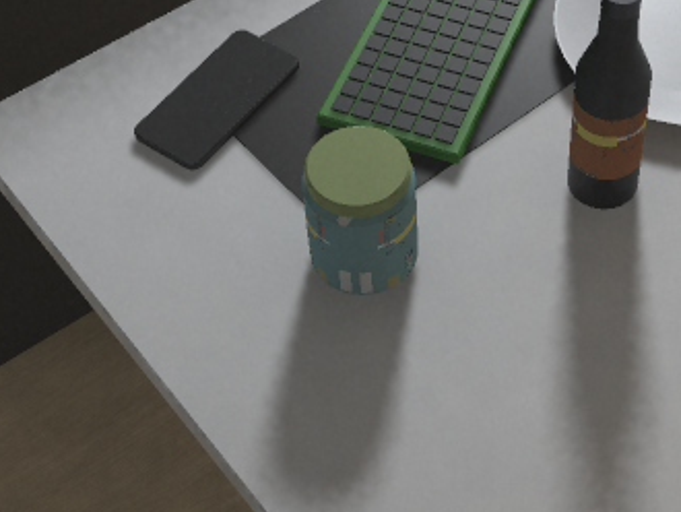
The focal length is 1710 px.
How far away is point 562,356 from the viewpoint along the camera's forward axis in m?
1.334

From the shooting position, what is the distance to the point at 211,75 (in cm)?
151.1

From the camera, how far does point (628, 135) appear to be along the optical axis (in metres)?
1.339

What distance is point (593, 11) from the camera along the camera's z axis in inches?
60.17

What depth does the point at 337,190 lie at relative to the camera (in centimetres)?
129.1

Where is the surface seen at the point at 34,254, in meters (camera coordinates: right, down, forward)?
(-0.381, -0.002, 2.180)

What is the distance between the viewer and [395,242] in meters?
1.326

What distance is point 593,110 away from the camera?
4.327 feet

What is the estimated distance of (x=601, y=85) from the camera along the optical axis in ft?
4.257

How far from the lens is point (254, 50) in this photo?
1.525 meters
